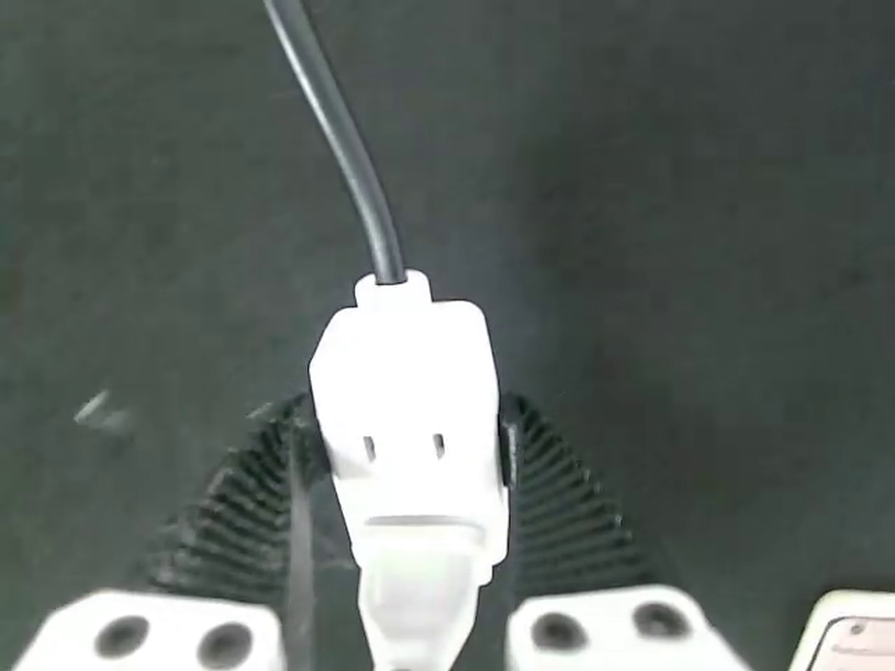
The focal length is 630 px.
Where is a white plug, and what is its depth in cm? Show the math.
Pixel: (402, 366)
Edge pixels: (335, 484), (499, 457)
Size in the image = √((499 − 335)² + (484 − 457)²) = 166 px
Actual size ≈ 3.2 cm
Distance from the camera = focal length × actual size / size in the image = 630 × 3.2 / 166 = 12.1 cm
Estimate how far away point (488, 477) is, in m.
0.121
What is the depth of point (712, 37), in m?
0.162
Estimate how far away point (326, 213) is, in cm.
17.1
